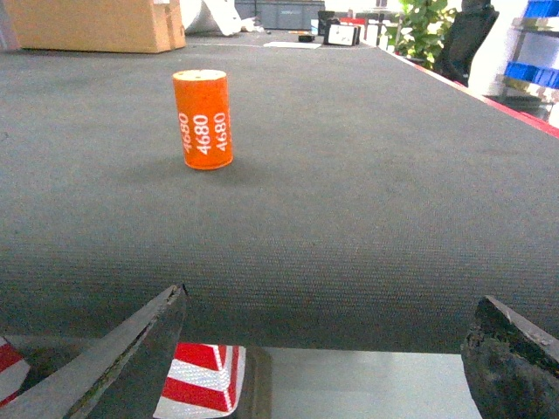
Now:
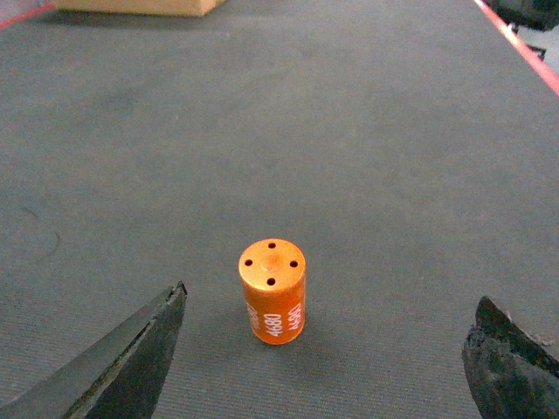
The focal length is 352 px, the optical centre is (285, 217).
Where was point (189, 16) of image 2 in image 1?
[145, 52]
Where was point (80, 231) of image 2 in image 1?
[30, 131]
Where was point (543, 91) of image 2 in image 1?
[436, 81]
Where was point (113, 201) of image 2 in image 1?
[64, 120]
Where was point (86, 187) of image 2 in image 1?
[38, 115]
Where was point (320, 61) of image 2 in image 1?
[258, 69]
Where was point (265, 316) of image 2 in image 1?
[194, 120]
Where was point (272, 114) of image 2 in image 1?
hidden
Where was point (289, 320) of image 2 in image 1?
[216, 131]
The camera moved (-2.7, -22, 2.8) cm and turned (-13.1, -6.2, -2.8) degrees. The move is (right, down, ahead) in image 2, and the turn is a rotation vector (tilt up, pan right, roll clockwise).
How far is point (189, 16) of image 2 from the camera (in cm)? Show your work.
Same point in image 1: (145, 52)
Lens distortion: small
Corrected for the turn = (145, 52) rotated by (13.1, 6.2, 2.8) degrees = (181, -58)
Disparity in y = -58 − 16 = -74 px
Pixels from centre = -58 − 217 = -275 px
Depth = (focal length × move down − pixels from centre × move ahead) ÷ disparity = (352 × (-22) − (-275) × 2.8) ÷ (-74) = (-7744 − (-770)) ÷ (-74) = -6974 ÷ (-74) = 94.2 cm
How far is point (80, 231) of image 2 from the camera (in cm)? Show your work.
Same point in image 1: (30, 131)
Lens distortion: small
Corrected for the turn = (30, 131) rotated by (13.1, 6.2, 2.8) degrees = (71, 37)
Disparity in y = 37 − 231 = -194 px
Pixels from centre = 37 − 217 = -180 px
Depth = (focal length × move down − pixels from centre × move ahead) ÷ disparity = (352 × (-22) − (-180) × 2.8) ÷ (-194) = (-7744 − (-504)) ÷ (-194) = -7240 ÷ (-194) = 37.3 cm
